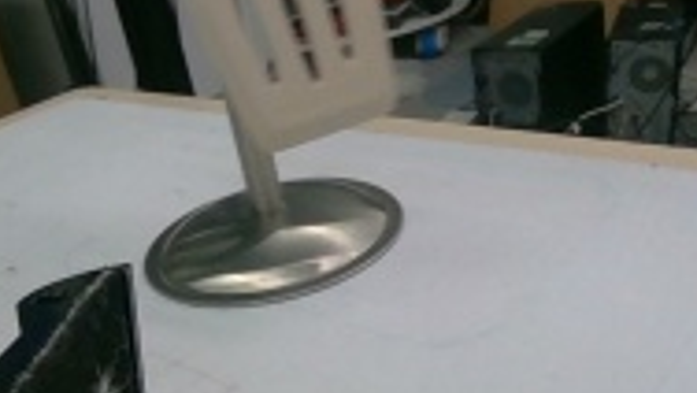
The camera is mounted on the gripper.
From the lens, pixel (413, 276) is about 39 cm away.
From the lens, pixel (561, 157) is about 49 cm away.
From the lens, pixel (602, 368) is about 31 cm away.
From the lens, pixel (587, 24) is about 190 cm away.
From the lens, pixel (179, 357) is about 36 cm away.
